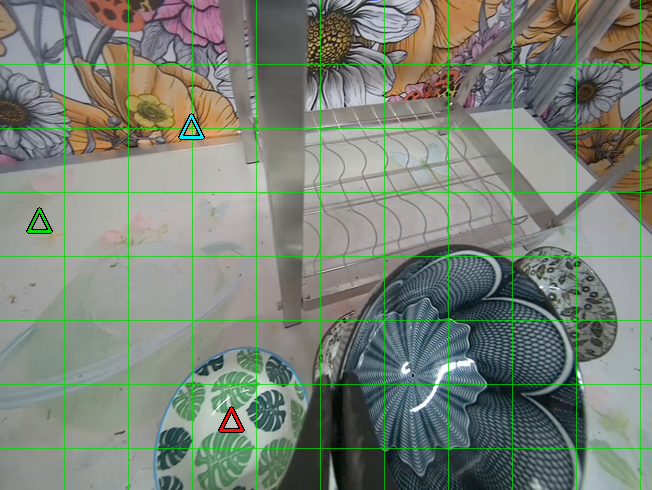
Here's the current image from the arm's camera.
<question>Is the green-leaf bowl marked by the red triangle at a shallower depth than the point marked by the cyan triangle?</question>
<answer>Yes</answer>
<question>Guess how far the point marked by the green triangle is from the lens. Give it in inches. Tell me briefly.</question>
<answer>Roughly 14.8 inches.</answer>
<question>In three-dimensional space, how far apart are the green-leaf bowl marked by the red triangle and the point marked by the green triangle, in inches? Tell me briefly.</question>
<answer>Close to 14.0 inches.</answer>
